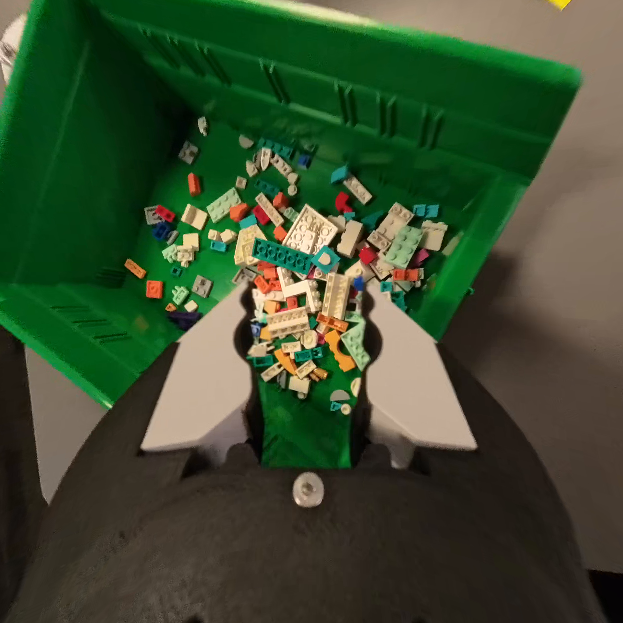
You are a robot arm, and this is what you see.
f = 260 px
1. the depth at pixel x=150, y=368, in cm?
Roughly 8.1 cm
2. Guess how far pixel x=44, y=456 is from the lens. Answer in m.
Roughly 0.308 m
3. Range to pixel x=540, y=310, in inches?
Roughly 6.9 in
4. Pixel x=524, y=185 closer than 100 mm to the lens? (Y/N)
N
